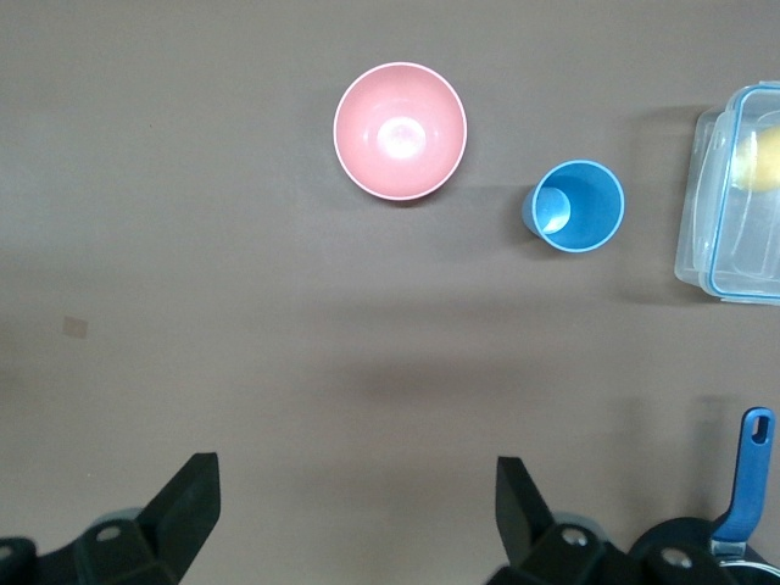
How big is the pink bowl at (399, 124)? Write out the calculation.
Actual size ≈ 13.7 cm
Opposite edges: (400, 62), (400, 199)
Apparent size = 199 − 62 = 137 px
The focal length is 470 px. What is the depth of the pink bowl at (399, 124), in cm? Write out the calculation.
Distance = focal length × actual size ÷ apparent size = 470 × 13.7 ÷ 137 = 47.0 cm
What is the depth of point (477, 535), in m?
0.59
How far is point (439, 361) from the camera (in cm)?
56.3
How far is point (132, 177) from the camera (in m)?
0.55
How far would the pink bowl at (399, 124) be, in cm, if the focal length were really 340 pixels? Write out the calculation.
Distance = focal length × actual size ÷ apparent size = 340 × 13.7 ÷ 137 = 34.0 cm
